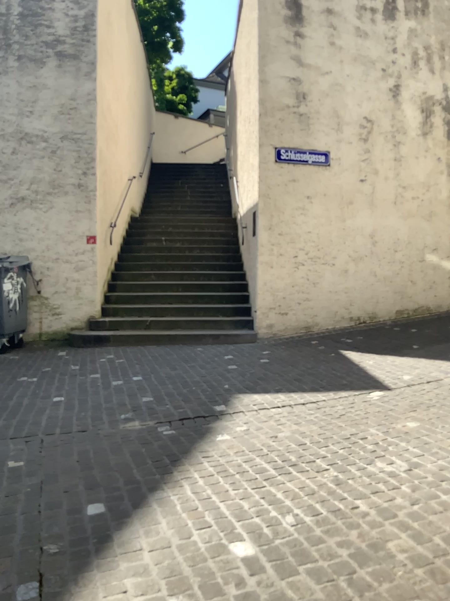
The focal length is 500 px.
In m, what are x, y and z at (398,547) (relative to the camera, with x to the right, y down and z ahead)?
(0.73, 1.05, 2.09)

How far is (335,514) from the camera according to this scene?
2.36m

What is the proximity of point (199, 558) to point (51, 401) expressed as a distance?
296 cm

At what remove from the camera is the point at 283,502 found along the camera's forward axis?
2.49 meters

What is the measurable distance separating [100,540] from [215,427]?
1663 mm

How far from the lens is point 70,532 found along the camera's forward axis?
7.34ft

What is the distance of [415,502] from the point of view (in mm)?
2439

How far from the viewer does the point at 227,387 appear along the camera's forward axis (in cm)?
497

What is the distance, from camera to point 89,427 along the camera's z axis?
3814 mm

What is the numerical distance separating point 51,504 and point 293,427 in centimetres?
179

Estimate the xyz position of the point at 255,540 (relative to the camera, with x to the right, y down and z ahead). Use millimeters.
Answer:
(129, 1048, 2158)

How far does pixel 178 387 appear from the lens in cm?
499

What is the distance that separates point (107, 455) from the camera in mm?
3207

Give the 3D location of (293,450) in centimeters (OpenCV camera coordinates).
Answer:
(43, 97, 318)

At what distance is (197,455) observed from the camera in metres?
3.18
